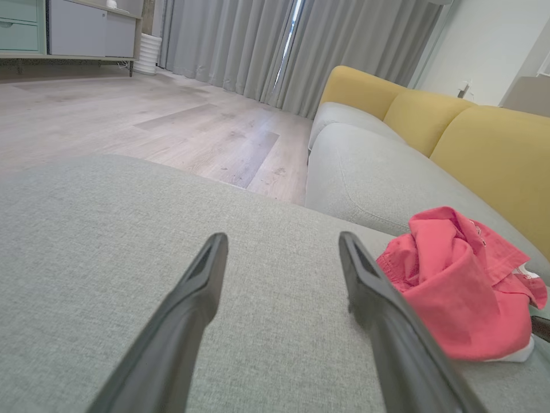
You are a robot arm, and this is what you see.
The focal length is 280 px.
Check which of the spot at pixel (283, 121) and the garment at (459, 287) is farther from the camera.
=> I think the spot at pixel (283, 121).
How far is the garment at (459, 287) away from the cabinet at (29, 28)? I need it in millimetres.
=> Approximately 2297 millimetres.
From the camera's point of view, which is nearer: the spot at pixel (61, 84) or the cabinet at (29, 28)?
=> The cabinet at (29, 28) sits closer.
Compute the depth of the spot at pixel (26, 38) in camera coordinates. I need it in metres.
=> Maybe 1.560 metres.
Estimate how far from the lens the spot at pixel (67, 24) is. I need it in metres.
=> Approximately 1.772 metres.
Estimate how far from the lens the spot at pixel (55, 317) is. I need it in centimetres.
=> 16.7 centimetres.
